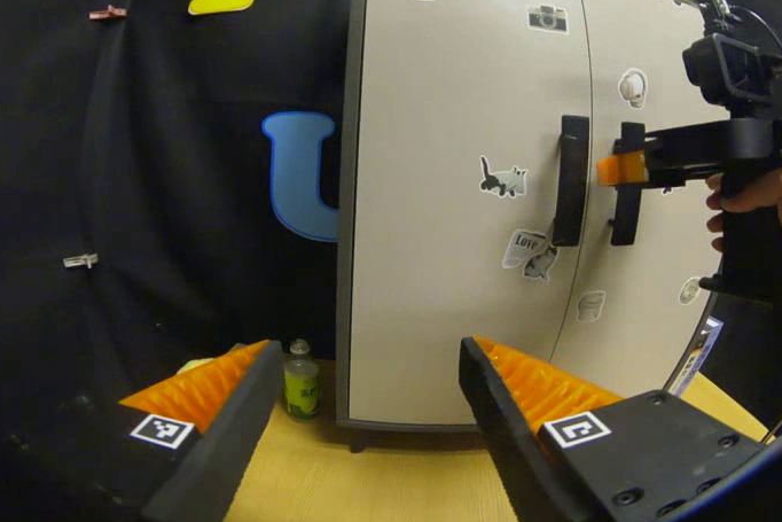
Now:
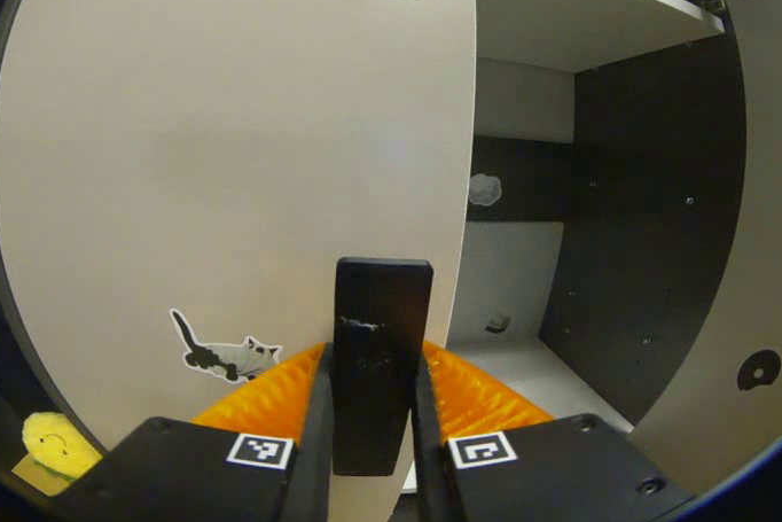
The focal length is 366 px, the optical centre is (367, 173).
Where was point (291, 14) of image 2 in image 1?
[519, 40]
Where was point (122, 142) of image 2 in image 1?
[453, 84]
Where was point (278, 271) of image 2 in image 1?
[521, 137]
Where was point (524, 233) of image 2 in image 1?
hidden
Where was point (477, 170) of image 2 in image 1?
[569, 132]
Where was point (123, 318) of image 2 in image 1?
[440, 169]
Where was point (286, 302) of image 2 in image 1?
[524, 151]
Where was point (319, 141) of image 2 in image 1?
[535, 87]
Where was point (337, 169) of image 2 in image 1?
[542, 97]
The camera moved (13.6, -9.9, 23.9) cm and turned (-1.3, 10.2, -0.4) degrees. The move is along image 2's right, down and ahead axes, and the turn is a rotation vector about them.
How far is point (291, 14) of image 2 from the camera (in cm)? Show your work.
In image 1: (519, 40)
Lens distortion: too large to triangulate
Estimated depth ≈ 13.9 cm
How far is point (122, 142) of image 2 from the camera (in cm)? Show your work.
In image 1: (453, 84)
Lens distortion: too large to triangulate
Estimated depth ≈ 13.9 cm
